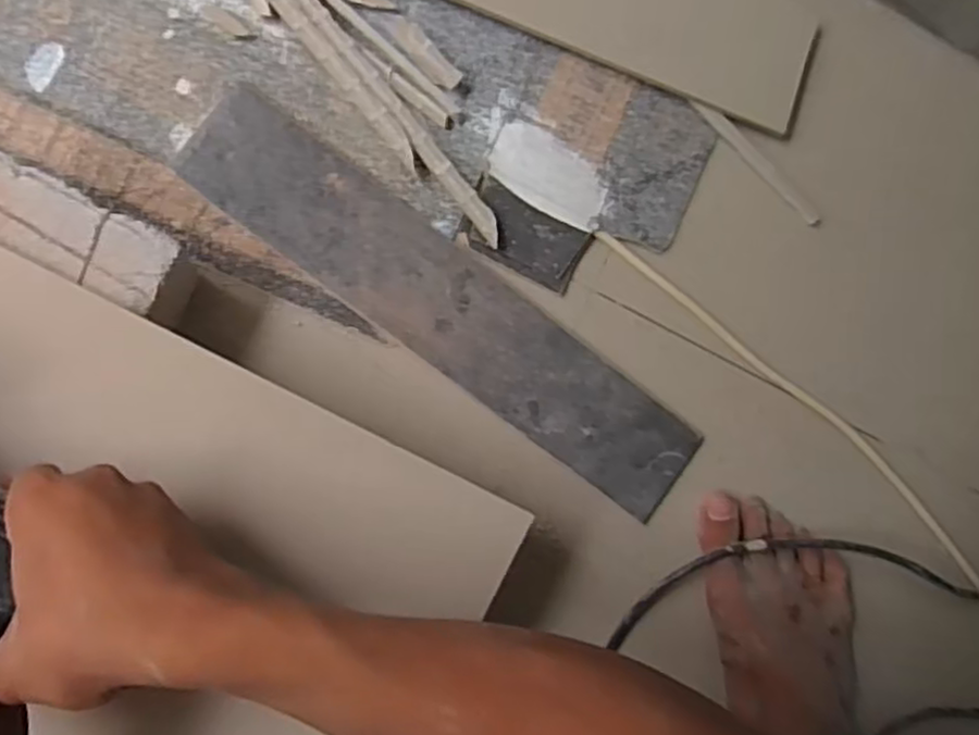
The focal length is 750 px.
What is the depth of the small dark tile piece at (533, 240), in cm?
51.4
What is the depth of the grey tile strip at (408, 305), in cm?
50.6
